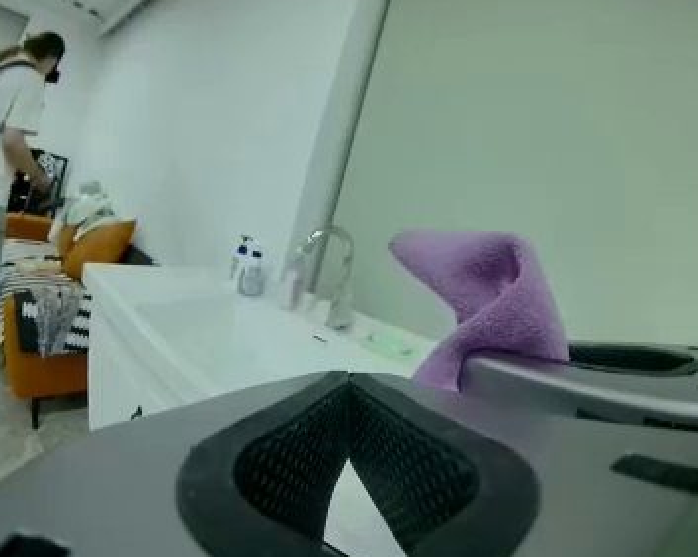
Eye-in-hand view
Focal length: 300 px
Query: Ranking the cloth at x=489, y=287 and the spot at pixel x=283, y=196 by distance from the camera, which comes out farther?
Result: spot at pixel x=283, y=196
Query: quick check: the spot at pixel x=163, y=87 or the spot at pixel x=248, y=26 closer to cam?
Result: spot at pixel x=248, y=26
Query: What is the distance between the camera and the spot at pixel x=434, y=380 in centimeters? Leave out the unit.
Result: 12.9
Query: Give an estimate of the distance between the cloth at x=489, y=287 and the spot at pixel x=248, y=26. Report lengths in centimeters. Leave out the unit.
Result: 157.7
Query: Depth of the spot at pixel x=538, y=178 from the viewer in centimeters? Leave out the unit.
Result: 73.1
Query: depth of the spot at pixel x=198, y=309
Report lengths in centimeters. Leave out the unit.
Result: 70.0
